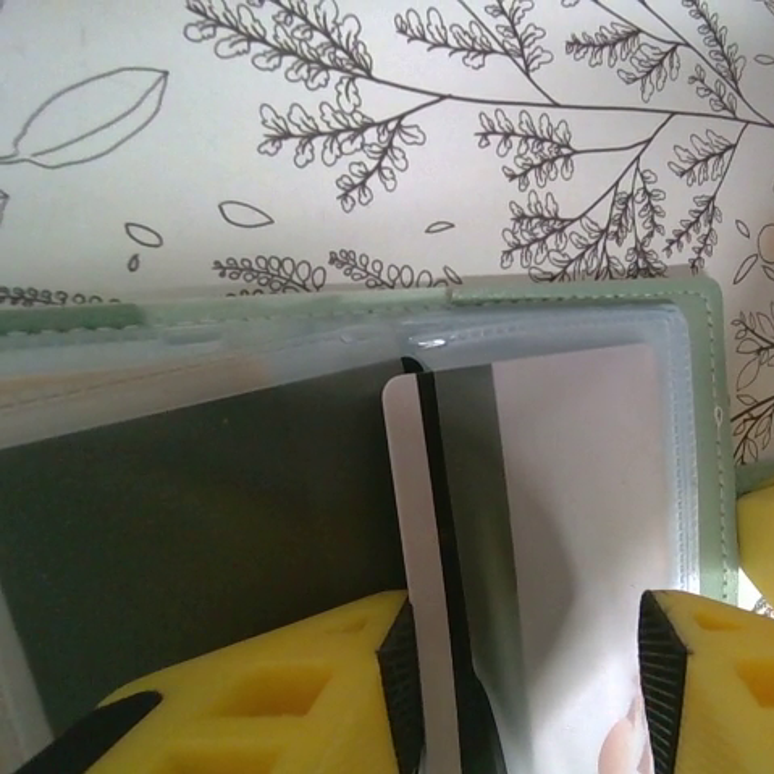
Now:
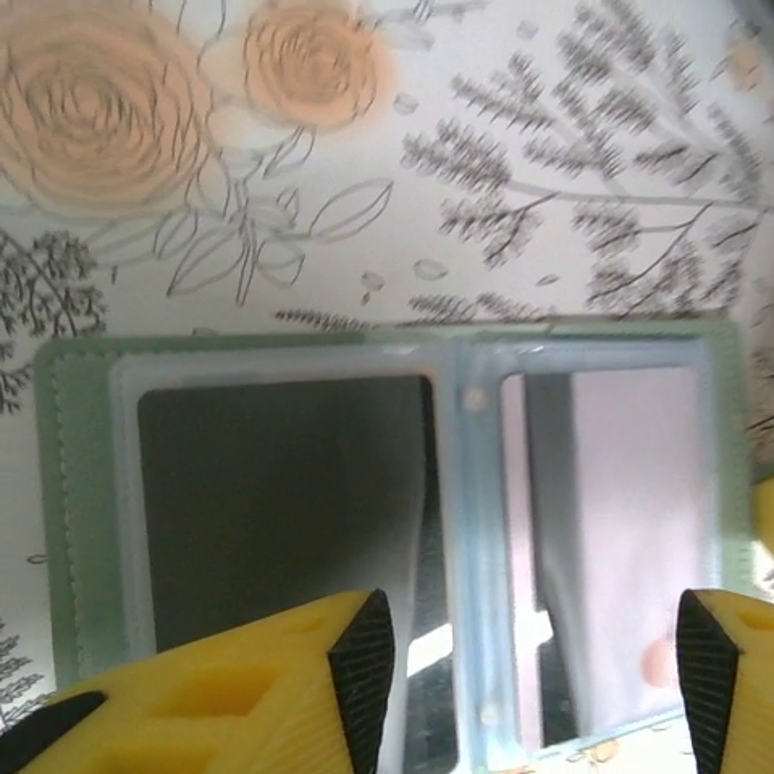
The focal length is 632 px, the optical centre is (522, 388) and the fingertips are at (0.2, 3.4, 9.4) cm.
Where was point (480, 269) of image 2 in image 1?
[330, 211]
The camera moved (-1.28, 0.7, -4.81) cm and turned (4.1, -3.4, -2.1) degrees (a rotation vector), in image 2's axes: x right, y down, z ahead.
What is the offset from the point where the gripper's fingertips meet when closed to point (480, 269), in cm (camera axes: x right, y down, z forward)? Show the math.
In image 1: (330, 211)
Lens distortion: small
With the camera's turn undone = (330, 211) rotated by (-4.1, 3.4, 2.1) degrees = (379, 255)
Shift in x = 379 - 480 = -101 px
Pixels from centre = 379 - 522 = -143 px
Depth = (focal length * move right - pixels from centre * move ahead) / shift = (632 * (-1.28) - (-143) * (-4.81)) / (-101) = (-808.96 - 687.83) / (-101) = -1496.79 / (-101) = 14.8 cm
Right of the camera = (x - centre x) * depth / focal length = (480 - 522) * 14.8 / 632 = -1.0 cm
Down from the camera = (y - centre y) * depth / focal length = (269 - 388) * 14.8 / 632 = -2.8 cm
Offset = (right, down, depth) - fingertips = (-1.0, -2.8, 14.8) - (0.2, 3.4, 9.4) = (-1.2, -6.2, 5.4) cm
Between the fingers? no
